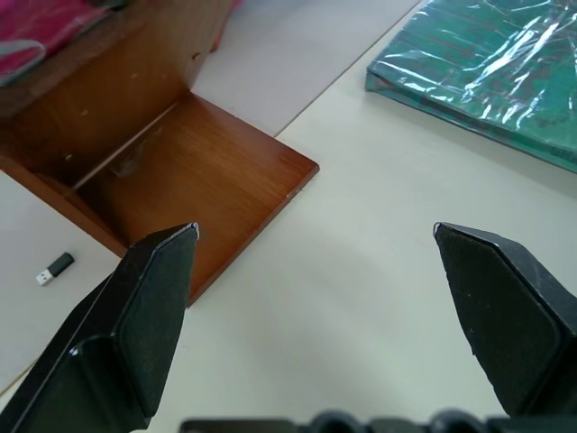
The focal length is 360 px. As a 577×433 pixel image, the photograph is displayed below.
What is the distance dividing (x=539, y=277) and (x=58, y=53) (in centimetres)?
18.6

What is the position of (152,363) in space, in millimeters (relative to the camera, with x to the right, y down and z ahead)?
(-27, 29, 70)

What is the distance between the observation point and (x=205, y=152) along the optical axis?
0.346 meters

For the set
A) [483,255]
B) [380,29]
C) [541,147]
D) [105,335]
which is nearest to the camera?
[105,335]

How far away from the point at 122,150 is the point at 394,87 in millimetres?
274

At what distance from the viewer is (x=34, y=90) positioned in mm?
152

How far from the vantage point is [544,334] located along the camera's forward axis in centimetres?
6.1

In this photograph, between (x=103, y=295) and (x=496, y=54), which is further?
(x=496, y=54)

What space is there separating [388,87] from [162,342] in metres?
0.326

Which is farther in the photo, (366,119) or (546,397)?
(366,119)

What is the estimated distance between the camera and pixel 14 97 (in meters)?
0.148

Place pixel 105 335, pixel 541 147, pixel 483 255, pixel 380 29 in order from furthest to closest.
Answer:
pixel 380 29, pixel 541 147, pixel 483 255, pixel 105 335

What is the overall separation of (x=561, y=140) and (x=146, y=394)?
12.39 inches

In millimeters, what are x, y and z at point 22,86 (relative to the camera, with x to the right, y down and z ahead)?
(-111, -55, 147)

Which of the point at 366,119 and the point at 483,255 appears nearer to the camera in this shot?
the point at 483,255

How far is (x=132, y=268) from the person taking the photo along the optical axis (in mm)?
70

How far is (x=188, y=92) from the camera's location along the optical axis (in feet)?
1.283

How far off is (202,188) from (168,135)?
3.29 inches

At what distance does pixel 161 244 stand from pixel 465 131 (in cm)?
30.6

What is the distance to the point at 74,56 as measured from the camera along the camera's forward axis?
15.6 centimetres

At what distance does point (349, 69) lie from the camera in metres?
0.377

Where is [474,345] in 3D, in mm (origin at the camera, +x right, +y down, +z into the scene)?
(44, 30, 83)

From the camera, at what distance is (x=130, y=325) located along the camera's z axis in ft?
0.204
